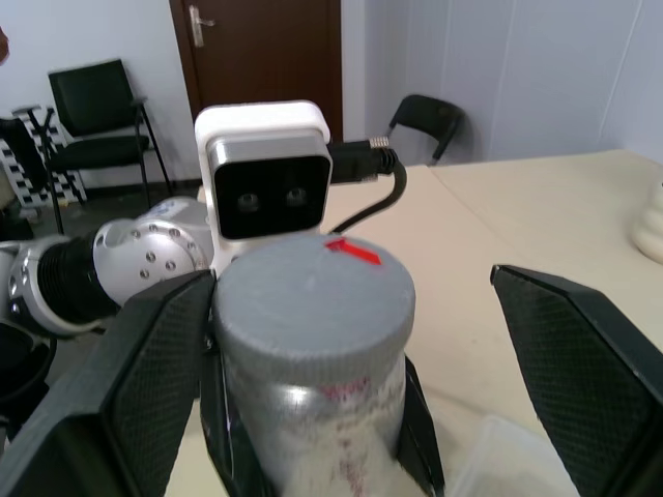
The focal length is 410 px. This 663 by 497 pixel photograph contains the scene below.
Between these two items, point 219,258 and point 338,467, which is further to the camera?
point 219,258

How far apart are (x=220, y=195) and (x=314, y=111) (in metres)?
0.047

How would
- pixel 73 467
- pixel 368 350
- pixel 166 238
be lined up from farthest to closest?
pixel 166 238 > pixel 368 350 > pixel 73 467

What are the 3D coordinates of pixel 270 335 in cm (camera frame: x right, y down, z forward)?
(-1.1, 1.8, 8.2)

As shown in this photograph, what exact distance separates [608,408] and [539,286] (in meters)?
0.026

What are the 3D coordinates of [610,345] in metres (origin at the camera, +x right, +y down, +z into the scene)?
(0.045, 0.016, 0.064)

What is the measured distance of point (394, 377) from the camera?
0.311ft

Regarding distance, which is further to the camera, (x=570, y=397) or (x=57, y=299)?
(x=57, y=299)

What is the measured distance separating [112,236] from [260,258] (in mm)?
167

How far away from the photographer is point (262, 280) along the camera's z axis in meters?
0.099

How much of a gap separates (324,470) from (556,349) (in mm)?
58

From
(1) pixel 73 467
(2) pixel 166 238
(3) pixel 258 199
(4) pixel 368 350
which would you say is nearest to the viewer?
(1) pixel 73 467

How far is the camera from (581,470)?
2.74 inches

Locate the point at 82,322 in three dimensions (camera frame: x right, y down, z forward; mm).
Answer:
(-152, 49, 257)

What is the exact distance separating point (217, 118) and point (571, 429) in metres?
0.130

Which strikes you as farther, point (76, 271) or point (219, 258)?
point (76, 271)

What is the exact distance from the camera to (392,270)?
0.099 metres

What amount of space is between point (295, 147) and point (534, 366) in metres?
0.095

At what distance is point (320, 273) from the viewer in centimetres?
9.9

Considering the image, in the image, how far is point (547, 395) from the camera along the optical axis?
79mm

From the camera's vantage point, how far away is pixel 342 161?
0.535 ft

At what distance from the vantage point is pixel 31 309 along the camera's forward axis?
0.241 m

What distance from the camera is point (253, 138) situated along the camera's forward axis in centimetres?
13.8
